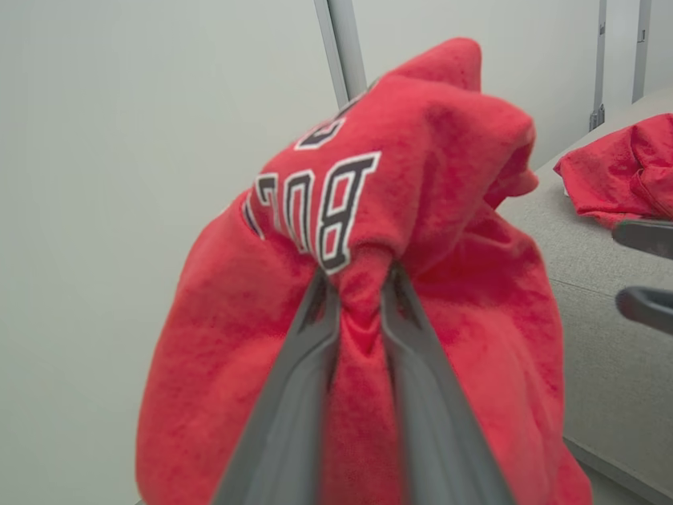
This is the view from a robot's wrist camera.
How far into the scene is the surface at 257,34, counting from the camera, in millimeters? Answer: approximately 568 millimeters
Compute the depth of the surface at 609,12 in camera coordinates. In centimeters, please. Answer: approximately 116.2 centimeters
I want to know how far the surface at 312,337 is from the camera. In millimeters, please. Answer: approximately 75 millimeters
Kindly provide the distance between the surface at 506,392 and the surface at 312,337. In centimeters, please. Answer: approximately 5.0 centimeters
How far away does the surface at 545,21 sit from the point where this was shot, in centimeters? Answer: approximately 100.8 centimeters
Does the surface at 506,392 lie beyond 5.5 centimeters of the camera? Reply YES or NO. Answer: YES
